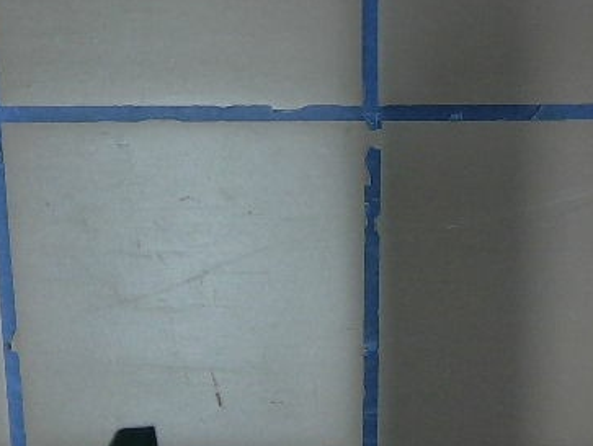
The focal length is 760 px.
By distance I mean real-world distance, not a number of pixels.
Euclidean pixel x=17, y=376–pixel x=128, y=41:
24 cm
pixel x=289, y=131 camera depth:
47 cm
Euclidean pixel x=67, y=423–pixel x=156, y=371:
7 cm
